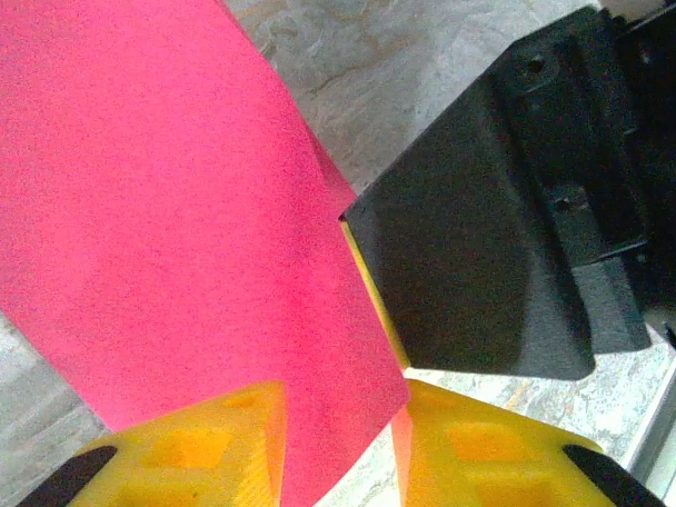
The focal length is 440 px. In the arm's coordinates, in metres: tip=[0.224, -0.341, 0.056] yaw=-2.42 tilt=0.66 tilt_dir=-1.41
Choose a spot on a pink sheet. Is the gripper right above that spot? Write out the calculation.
Pink sheet: pixel (159, 198)
Where the gripper would land: (286, 371)
Offset right in the picture ≈ -0.036 m
Offset up in the picture ≈ 0.049 m
Picture right, in the arm's axes = (cos(yaw), sin(yaw)) = (cos(-2.42), sin(-2.42)) = (-0.751, -0.661)
Picture up, in the arm's axes = (-sin(yaw), cos(yaw)) = (0.661, -0.751)
Move = offset right × picture right + offset up × picture up = -0.036 × (-0.751, -0.661) + 0.049 × (0.661, -0.751) = (0.059, -0.013) m
Goal = tip + move = (0.224, -0.341) + (0.059, -0.013) = (0.283, -0.354) m
Length of the move = √(0.059² + (-0.013)²) = 0.060 m
Lined up (within 0.02 m)? 0.060 ≥ 0.02, so no
